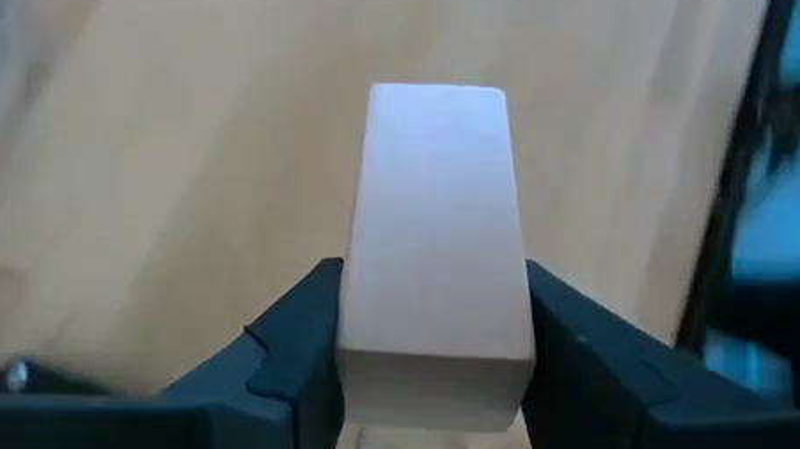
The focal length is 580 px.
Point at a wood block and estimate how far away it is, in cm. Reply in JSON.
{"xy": [433, 315], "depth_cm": 8.2}
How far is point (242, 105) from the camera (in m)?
0.35
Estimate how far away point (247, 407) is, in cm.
5.6
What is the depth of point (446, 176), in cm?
10.0
